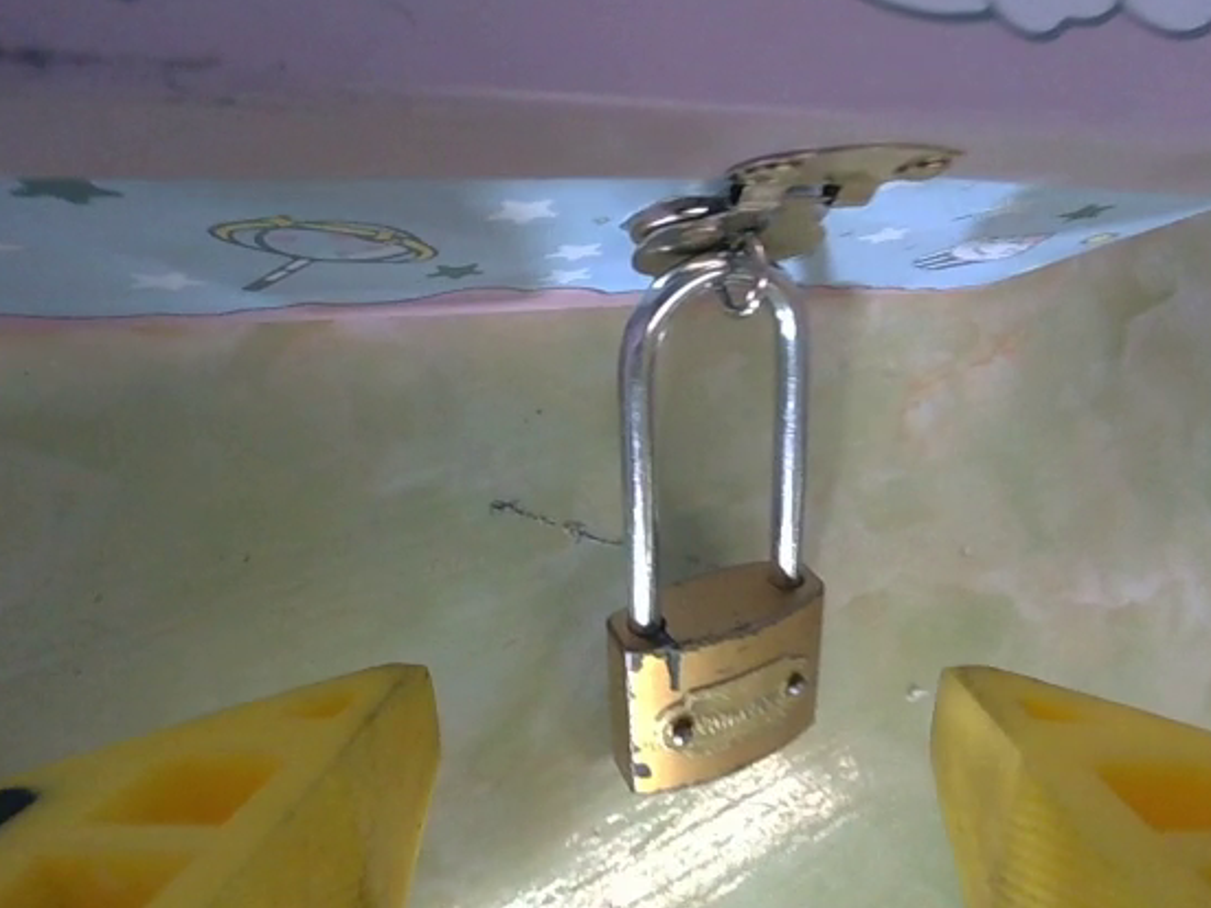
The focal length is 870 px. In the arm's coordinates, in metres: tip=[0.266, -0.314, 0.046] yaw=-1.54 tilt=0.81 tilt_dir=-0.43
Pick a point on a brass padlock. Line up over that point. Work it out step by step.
Brass padlock: at (714, 654)
Spot straight below the gripper: (636, 642)
Error right in the picture ≈ 0.009 m
Error up in the picture ≈ -0.001 m
Picture right, in the arm's axes = (cos(yaw), sin(yaw)) = (cos(-1.54), sin(-1.54)) = (0.031, -1.000)
Picture up, in the arm's axes = (-sin(yaw), cos(yaw)) = (1.000, 0.031)
Move = error right × picture right + error up × picture up = 0.009 × (0.031, -1.000) + (-0.001) × (1.000, 0.031) = (-0.001, -0.009) m
Target = tip + move = (0.266, -0.314) + (-0.001, -0.009) = (0.265, -0.323) m
Distance to move = √((-0.001)² + (-0.009)²) = 0.009 m
Lined up before moving (within 0.02 m)? 0.009 < 0.02, so yes
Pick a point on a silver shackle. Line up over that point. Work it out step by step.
Silver shackle: at (709, 270)
Spot straight below the gripper: (636, 642)
Error right in the picture ≈ -0.002 m
Error up in the picture ≈ 0.041 m
Picture right, in the arm's axes = (cos(yaw), sin(yaw)) = (cos(-1.54), sin(-1.54)) = (0.031, -1.000)
Picture up, in the arm's axes = (-sin(yaw), cos(yaw)) = (1.000, 0.031)
Move = error right × picture right + error up × picture up = -0.002 × (0.031, -1.000) + 0.041 × (1.000, 0.031) = (0.041, 0.003) m
Target = tip + move = (0.266, -0.314) + (0.041, 0.003) = (0.307, -0.311) m
Distance to move = √(0.041² + 0.003²) = 0.041 m
Lined up before moving (within 0.02 m)? 0.041 ≥ 0.02, so no
